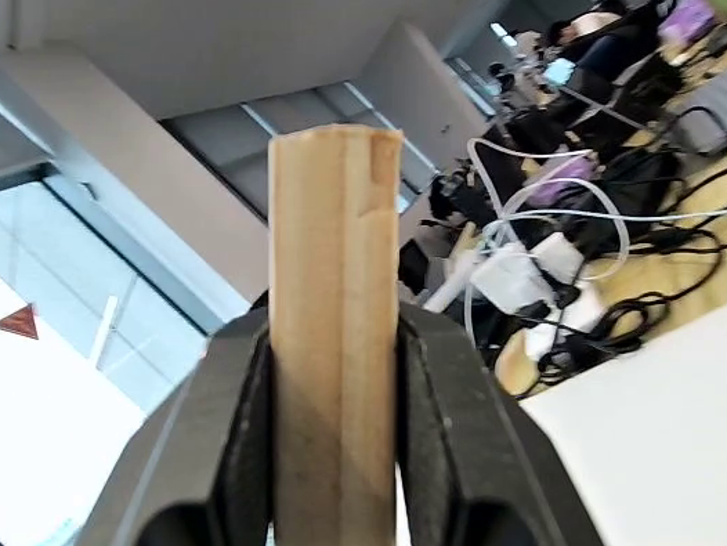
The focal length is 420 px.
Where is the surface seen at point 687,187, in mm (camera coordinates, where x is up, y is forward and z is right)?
(110, 572, 416)

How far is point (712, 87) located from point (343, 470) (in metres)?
0.955

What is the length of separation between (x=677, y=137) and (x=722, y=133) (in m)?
0.088

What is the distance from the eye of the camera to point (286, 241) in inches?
2.94

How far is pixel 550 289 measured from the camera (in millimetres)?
538

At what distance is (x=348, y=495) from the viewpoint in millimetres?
75

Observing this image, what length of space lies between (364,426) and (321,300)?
0.079 ft

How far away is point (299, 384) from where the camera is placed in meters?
0.074

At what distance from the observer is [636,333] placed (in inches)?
15.95

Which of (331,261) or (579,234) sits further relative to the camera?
(579,234)

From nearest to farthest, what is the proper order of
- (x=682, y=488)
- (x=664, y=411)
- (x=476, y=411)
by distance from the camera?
1. (x=476, y=411)
2. (x=682, y=488)
3. (x=664, y=411)

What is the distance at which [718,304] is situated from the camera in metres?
0.372

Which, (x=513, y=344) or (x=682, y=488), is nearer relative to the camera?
(x=682, y=488)

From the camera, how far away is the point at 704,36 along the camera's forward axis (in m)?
1.114

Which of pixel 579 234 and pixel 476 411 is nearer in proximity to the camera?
pixel 476 411

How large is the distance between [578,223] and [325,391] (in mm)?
606

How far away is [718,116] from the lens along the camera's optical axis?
0.637 meters

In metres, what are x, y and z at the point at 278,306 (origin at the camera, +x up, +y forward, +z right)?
(-0.006, 0.075, -0.016)

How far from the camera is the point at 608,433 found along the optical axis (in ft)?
1.114

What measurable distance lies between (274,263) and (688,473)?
0.313m

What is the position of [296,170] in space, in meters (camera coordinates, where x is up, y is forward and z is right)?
(0.018, 0.074, -0.012)

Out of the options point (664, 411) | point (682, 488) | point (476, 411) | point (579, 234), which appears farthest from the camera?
point (579, 234)

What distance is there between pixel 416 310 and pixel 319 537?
0.154 feet
